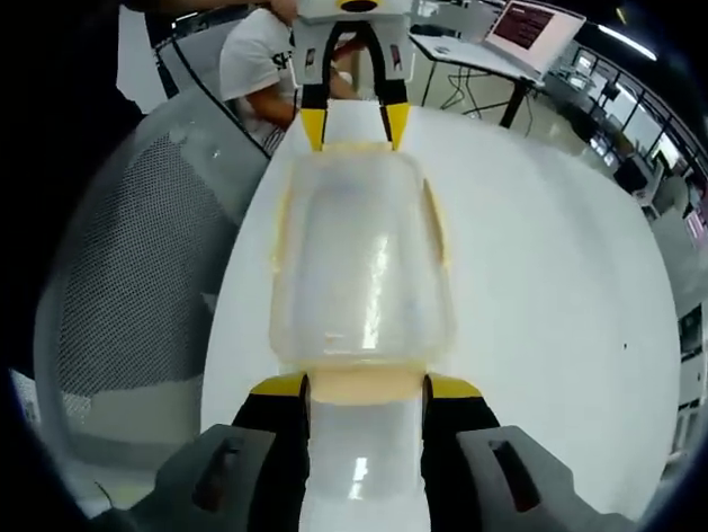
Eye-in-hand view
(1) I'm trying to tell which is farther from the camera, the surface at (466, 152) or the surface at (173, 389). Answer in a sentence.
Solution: Between the surface at (466, 152) and the surface at (173, 389), the object deeper in the scene is the surface at (466, 152).
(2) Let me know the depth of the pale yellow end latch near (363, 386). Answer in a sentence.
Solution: The pale yellow end latch near (363, 386) has a depth from the camera of 113 mm.
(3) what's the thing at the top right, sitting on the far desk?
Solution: an open laptop
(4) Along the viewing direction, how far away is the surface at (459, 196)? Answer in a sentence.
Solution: The depth at the surface at (459, 196) is 287 mm.
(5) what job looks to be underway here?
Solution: Two grippers seem to be handling the end latches of a clear plastic container, opening or closing it.
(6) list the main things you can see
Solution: plastic container, two grippers, white table, mesh chair, seated person, laptop, desk
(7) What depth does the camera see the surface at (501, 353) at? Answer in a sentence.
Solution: The camera is separated from the surface at (501, 353) by 195 mm.
